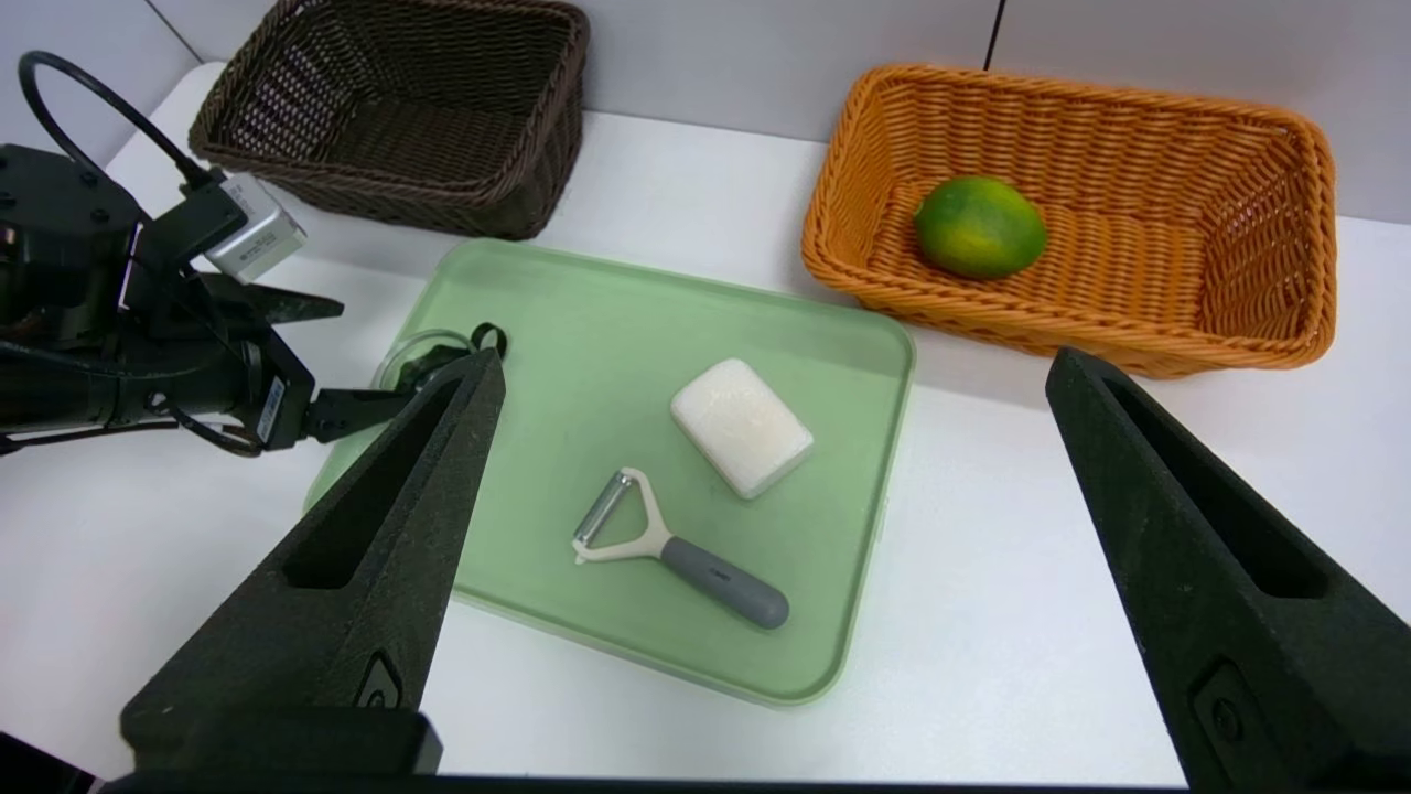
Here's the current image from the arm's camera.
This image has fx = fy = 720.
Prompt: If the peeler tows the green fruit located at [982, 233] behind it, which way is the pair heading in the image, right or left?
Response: left

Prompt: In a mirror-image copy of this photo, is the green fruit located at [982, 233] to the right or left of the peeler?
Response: left

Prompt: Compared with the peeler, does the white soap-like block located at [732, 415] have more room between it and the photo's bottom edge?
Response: yes

